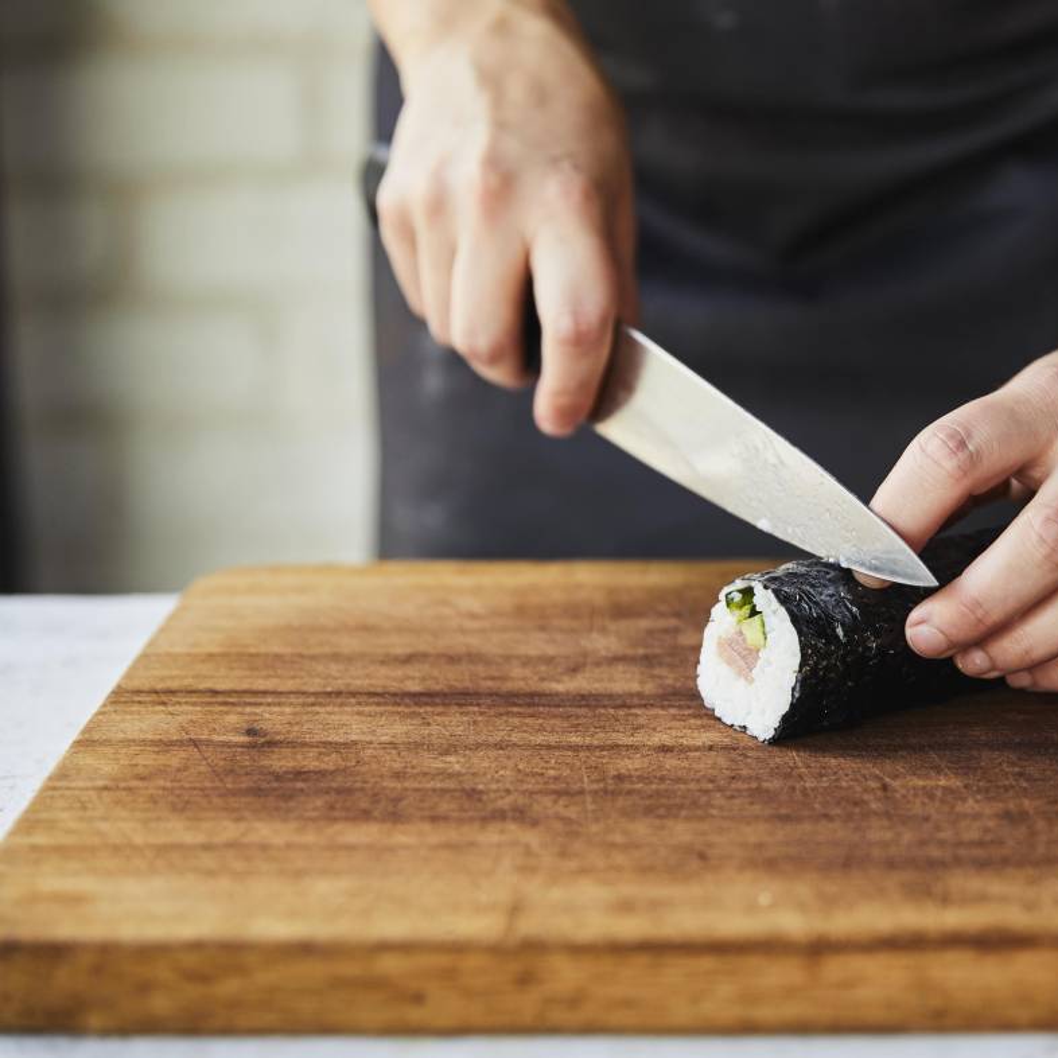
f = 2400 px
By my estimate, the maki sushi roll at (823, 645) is 71.3 centimetres from the camera.
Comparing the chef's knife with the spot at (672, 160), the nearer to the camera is the chef's knife.
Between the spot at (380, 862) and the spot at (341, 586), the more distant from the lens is the spot at (341, 586).
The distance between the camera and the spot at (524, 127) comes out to 78.3 centimetres.
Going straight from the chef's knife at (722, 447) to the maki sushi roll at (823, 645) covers 8.6 centimetres.
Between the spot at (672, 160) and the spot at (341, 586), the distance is 23.1 centimetres.
